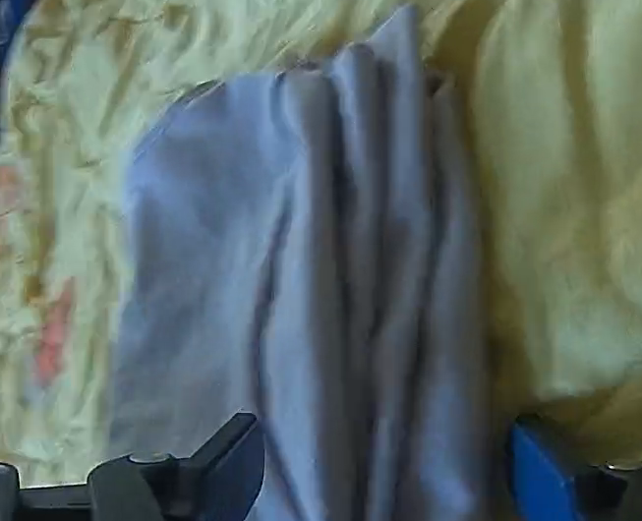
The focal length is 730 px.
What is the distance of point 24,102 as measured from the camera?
56.7 centimetres

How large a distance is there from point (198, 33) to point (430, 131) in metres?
0.204

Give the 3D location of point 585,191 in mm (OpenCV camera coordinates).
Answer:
(58, -15, 153)

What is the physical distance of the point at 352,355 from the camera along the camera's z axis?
0.181 meters

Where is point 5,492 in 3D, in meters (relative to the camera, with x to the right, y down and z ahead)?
(-0.040, 0.029, 0.083)

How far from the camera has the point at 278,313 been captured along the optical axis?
194 mm

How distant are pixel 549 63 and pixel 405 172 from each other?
1.81 inches

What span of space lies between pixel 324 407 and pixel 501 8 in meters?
0.114

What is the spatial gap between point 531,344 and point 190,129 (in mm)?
156

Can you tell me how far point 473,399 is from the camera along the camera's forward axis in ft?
0.525

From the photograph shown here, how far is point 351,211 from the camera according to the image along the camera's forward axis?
191 millimetres

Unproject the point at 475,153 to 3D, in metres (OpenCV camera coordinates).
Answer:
(0.039, -0.027, 0.182)

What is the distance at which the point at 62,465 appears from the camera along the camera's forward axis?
380 millimetres

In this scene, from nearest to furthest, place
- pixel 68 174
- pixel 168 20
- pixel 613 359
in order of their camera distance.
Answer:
pixel 613 359
pixel 168 20
pixel 68 174

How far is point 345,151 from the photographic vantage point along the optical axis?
196 mm

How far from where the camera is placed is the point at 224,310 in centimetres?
22.6

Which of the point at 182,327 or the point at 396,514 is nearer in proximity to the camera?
the point at 396,514

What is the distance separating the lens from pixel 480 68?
186 millimetres

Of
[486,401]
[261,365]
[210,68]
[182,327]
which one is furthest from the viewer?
[210,68]

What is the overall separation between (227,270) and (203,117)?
0.199 ft

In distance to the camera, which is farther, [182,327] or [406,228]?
[182,327]

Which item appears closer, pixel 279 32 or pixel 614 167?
pixel 614 167

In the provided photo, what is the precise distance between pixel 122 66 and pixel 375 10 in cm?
24.3
